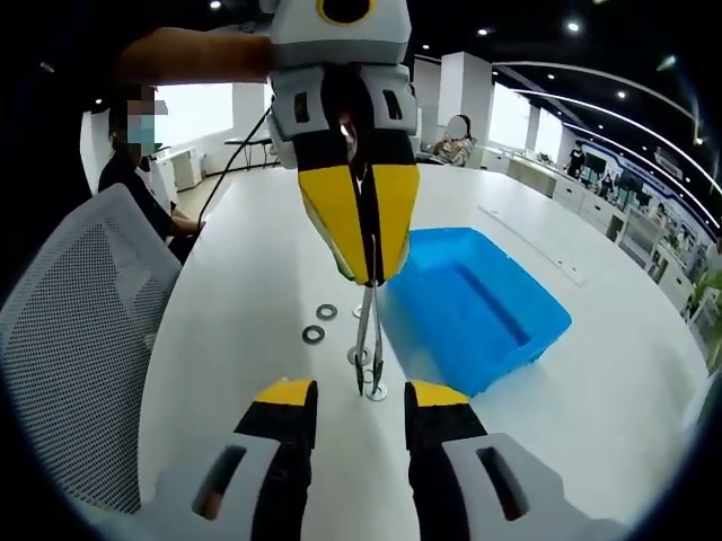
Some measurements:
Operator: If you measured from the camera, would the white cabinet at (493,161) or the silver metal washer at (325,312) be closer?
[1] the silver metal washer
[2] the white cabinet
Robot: 1
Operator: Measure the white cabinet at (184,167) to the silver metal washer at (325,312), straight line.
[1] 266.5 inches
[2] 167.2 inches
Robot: 2
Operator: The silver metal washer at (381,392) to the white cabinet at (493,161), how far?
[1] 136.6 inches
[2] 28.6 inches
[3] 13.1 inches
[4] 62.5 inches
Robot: 1
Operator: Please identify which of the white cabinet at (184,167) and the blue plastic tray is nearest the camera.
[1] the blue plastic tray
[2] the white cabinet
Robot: 1
